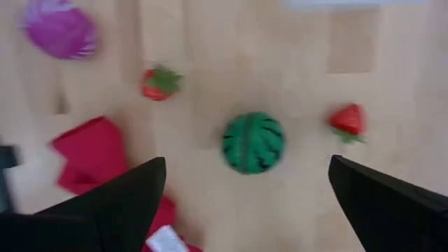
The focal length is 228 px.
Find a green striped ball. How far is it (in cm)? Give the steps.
Pixel: (253, 142)
Opposite edges: (221, 143), (284, 143)
Apparent size = 284 - 221 = 63 px
Real size: about 5.8 cm
Depth = focal length * real size / apparent size = 228 * 5.8 / 63 = 21.0 cm
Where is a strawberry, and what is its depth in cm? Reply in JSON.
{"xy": [348, 120], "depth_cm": 22.2}
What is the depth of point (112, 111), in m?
0.251
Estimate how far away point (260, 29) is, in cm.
22.4
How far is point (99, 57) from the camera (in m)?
0.236
